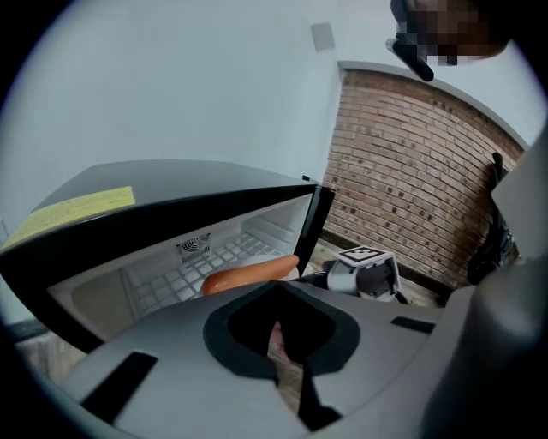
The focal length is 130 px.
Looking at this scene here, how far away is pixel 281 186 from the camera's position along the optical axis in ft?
0.511

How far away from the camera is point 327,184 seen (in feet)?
3.072

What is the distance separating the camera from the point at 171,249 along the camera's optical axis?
24.3 cm

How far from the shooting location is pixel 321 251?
2.909 feet

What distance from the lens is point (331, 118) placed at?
2.378 feet

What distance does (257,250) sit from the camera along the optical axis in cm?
37.9

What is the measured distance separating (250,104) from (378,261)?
61.6 centimetres

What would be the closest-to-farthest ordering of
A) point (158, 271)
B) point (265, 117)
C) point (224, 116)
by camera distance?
point (158, 271)
point (224, 116)
point (265, 117)

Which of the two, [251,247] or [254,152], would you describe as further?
[254,152]

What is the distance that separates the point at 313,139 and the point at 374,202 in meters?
0.600

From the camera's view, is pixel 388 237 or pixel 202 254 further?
pixel 388 237

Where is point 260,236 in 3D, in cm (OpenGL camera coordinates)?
(-4.7, -5.4, -40.8)

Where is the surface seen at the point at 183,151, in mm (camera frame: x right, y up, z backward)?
(-267, 198, -304)

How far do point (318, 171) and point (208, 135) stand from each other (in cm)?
75.3

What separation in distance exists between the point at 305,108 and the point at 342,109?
15.41 inches

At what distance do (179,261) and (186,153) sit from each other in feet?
0.997

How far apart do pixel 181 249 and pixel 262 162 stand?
48.8 centimetres

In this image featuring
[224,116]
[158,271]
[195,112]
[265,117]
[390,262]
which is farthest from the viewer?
[265,117]

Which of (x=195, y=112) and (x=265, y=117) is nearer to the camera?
(x=195, y=112)

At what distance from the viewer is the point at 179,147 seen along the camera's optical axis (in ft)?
0.945

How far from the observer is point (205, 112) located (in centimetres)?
30.5

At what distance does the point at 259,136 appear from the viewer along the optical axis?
0.505 meters

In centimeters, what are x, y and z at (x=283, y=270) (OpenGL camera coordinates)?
(1.4, -9.0, -21.6)
